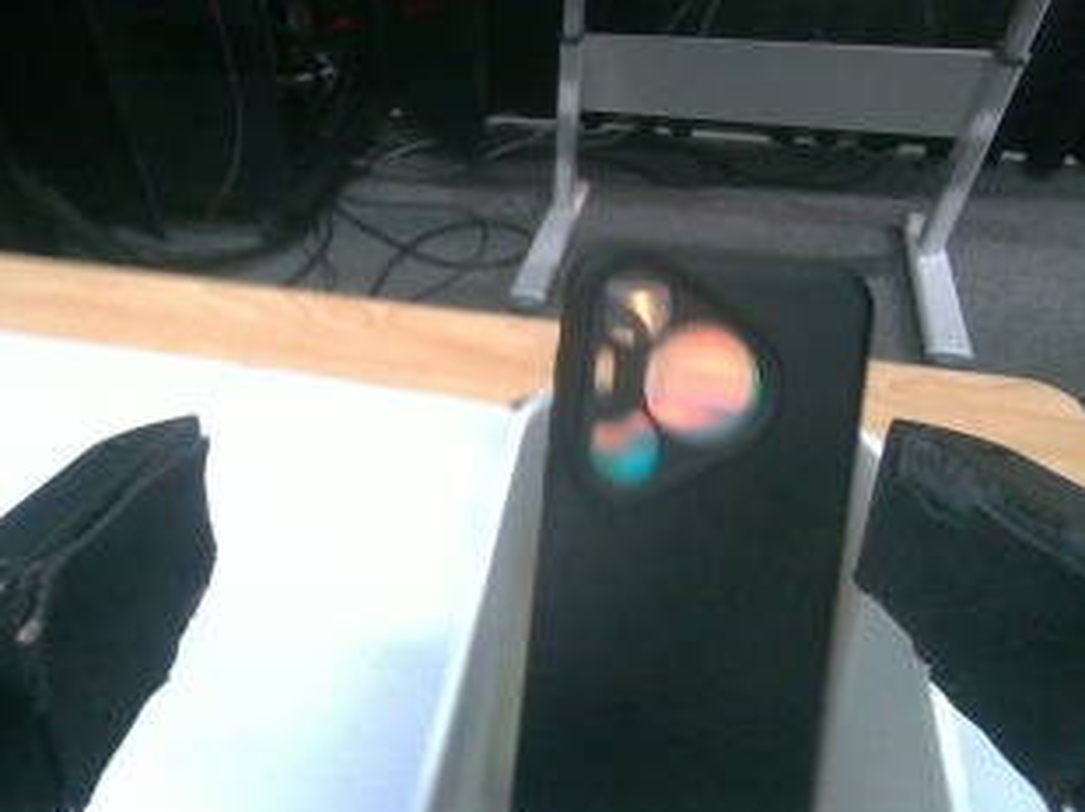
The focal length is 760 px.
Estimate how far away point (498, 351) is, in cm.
41.5
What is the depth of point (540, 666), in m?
0.196
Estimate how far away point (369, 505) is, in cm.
31.2
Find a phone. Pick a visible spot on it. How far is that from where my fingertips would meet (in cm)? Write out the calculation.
Where the fingertips would meet: at (517, 458), depth ≈ 11.2 cm
Phone: at (694, 537), depth ≈ 19.3 cm
Forward = object depth − fingertip depth = 19.3 − 11.2 = 8.1 cm
Right of the fingertips ≈ 5.1 cm
Down from the fingertips ≈ 2.5 cm
Distance = √(forward² + right² + down²) = √(8.1² + 5.1² + 2.5²) = 9.9 cm
